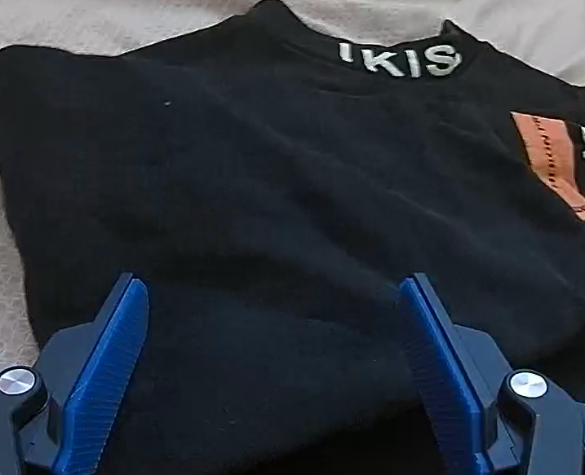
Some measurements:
(1) If you measured from the camera, would the surface at column 219, row 293 or the surface at column 498, row 103 be closer?
A: the surface at column 498, row 103
B: the surface at column 219, row 293
Solution: B
(2) If you measured from the camera, would the surface at column 559, row 51 or the surface at column 519, row 288 be closer?
A: the surface at column 559, row 51
B: the surface at column 519, row 288
Solution: B
(3) If you measured from the camera, would the surface at column 584, row 221 or the surface at column 459, row 318 be closer?
A: the surface at column 459, row 318
B: the surface at column 584, row 221
Solution: A
(4) Taking 30 cm as the threshold, is the surface at column 180, row 400 beyond it from the camera?
A: Yes
B: No
Solution: B
